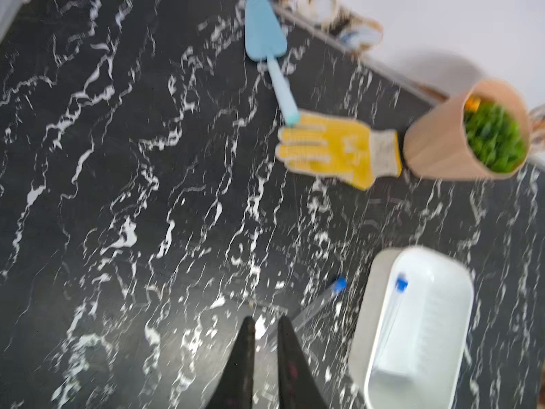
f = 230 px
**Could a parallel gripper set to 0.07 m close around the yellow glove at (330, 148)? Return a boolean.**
False

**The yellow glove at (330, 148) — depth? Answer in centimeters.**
38.7 cm

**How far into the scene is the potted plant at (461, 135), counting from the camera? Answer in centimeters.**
31.4 cm

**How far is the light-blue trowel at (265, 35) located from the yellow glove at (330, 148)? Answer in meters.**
0.202 m

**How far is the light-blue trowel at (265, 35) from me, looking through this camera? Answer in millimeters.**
370 mm

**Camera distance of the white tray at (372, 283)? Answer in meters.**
0.383 m

